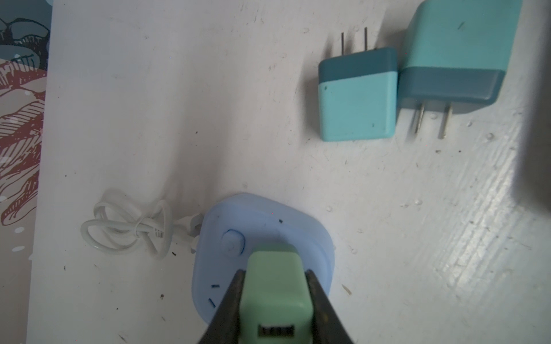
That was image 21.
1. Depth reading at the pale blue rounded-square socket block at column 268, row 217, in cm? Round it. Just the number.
12
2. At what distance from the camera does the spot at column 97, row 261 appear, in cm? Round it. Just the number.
25
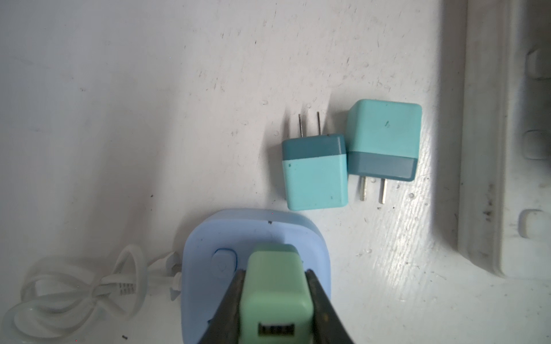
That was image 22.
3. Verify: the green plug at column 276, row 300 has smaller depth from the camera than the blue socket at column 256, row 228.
Yes
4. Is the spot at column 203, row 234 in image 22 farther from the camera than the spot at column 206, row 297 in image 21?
No
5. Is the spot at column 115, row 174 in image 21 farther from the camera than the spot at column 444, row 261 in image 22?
Yes
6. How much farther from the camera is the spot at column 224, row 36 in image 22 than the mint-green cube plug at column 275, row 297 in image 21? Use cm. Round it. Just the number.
9
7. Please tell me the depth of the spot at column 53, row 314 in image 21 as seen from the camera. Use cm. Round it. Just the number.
29
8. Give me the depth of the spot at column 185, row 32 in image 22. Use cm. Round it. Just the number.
16
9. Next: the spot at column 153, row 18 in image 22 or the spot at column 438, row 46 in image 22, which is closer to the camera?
spot at column 438, row 46 in image 22
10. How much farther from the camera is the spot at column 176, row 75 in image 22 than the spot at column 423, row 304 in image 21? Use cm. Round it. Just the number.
3
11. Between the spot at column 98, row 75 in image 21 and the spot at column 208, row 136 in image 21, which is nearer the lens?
spot at column 208, row 136 in image 21
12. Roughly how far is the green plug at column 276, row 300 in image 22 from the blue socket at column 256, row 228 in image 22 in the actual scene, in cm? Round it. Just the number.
5
